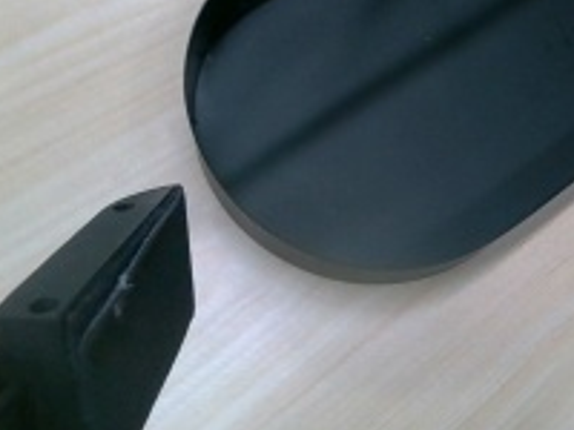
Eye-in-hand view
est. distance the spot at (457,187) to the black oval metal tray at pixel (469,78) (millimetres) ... 53
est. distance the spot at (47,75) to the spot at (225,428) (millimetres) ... 159
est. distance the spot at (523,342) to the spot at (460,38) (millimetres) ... 138
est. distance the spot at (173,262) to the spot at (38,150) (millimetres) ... 187
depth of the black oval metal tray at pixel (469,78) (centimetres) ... 27
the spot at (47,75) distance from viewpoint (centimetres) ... 27
